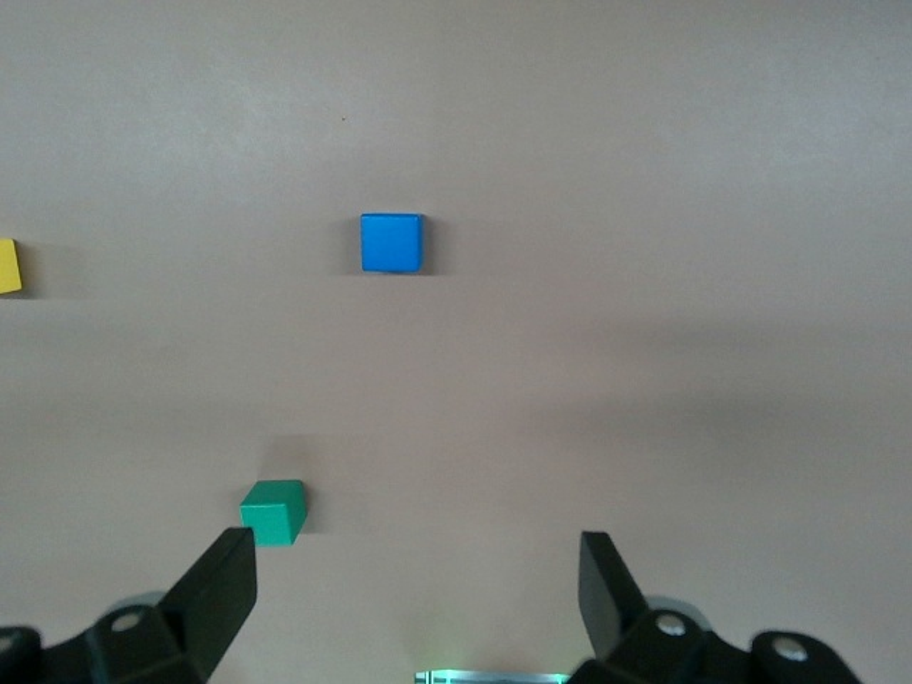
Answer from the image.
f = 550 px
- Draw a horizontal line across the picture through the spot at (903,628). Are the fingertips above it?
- Yes
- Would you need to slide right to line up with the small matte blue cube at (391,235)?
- No
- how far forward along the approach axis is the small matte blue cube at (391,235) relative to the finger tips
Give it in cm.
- 33.2 centimeters
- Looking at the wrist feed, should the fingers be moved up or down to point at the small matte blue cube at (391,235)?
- Up
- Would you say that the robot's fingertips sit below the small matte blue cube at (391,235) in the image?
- Yes
